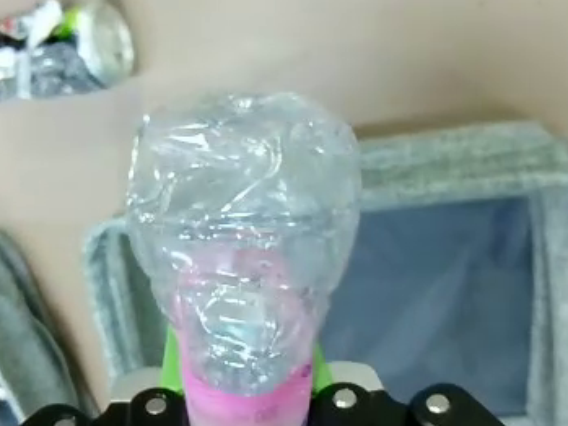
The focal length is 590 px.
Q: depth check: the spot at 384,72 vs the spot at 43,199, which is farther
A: The spot at 43,199
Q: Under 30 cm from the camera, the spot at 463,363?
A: No
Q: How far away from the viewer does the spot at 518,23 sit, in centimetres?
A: 29.3 cm
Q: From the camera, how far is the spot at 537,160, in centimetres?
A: 25.7 cm
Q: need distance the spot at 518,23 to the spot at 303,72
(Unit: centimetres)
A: 12.3 cm
